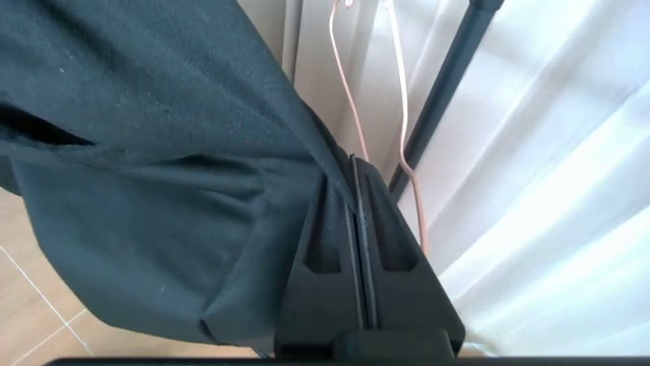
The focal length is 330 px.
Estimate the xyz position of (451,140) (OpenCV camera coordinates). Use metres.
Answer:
(0.310, -0.105, 0.791)

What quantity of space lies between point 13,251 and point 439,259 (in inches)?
60.66

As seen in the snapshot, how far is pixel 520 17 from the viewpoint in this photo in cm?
55.2

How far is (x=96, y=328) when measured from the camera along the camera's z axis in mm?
1074

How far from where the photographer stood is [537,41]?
1.823 ft

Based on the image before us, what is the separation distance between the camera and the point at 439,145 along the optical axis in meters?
0.813

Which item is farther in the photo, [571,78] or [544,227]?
[544,227]

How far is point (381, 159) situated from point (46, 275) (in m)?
1.259

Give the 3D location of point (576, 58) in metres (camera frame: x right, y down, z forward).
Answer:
(0.421, -0.210, 0.534)

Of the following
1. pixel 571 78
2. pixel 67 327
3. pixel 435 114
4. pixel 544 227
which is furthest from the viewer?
pixel 67 327

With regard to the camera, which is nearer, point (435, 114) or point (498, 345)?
point (435, 114)

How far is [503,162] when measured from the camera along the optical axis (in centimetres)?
73.9

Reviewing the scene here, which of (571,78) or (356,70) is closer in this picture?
(571,78)

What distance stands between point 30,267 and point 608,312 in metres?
1.821

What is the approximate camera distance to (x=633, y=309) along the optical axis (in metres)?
0.760

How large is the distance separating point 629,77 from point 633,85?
1.5cm

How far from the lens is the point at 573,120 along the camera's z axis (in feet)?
1.941

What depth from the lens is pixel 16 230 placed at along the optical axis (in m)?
1.237

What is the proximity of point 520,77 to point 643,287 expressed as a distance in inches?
21.83

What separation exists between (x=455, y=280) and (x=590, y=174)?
23.03 inches

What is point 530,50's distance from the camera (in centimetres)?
57.1

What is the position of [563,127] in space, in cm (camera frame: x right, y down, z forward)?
(45.6, -10.8, 61.2)

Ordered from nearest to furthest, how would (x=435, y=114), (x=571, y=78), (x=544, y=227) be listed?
(x=435, y=114) < (x=571, y=78) < (x=544, y=227)
